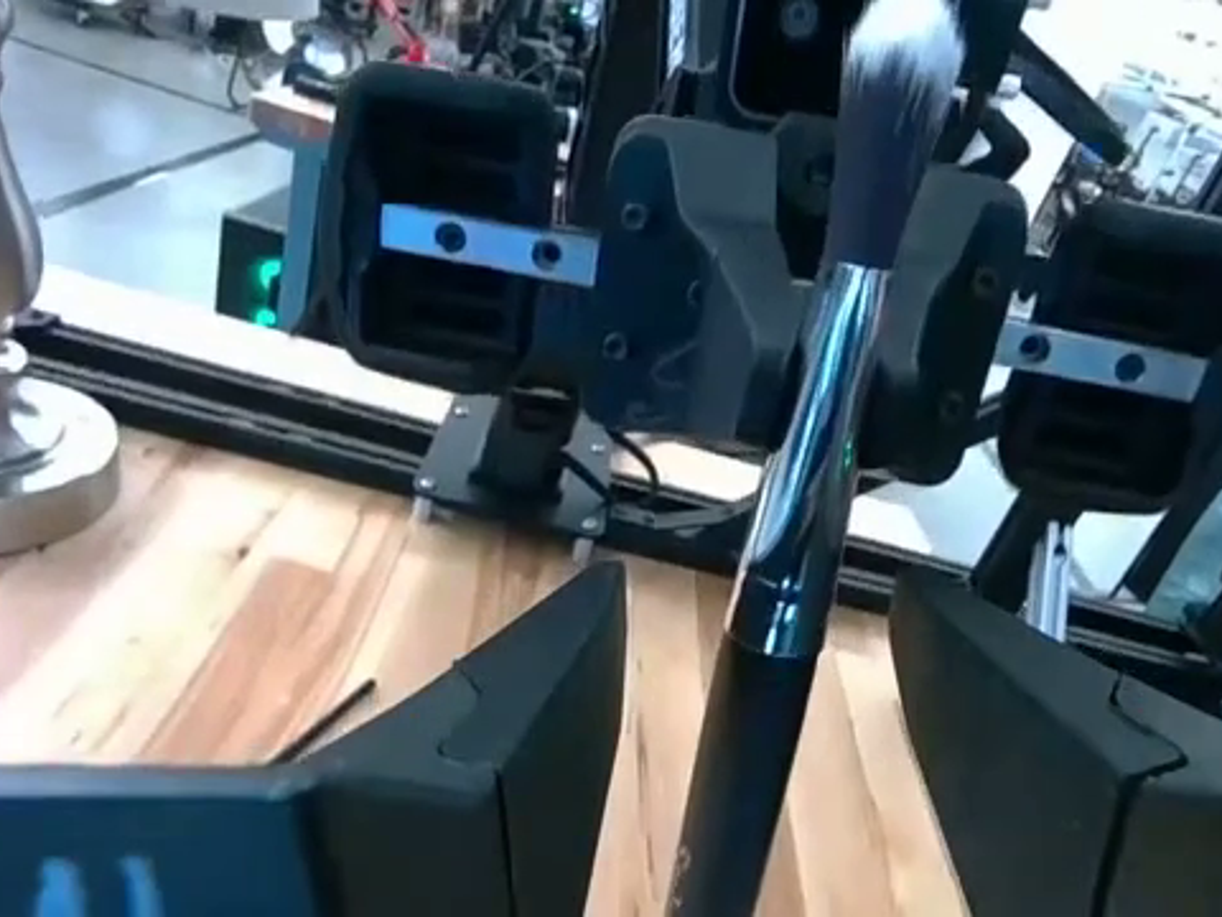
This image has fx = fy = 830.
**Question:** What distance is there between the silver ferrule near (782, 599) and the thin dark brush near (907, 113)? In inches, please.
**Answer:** approx. 2.2 inches

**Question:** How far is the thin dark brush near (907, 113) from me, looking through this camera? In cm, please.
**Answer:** approx. 8.4 centimeters

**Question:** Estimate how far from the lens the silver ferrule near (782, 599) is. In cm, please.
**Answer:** approx. 9.9 centimeters

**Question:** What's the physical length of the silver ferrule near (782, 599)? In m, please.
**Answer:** approx. 0.046 meters

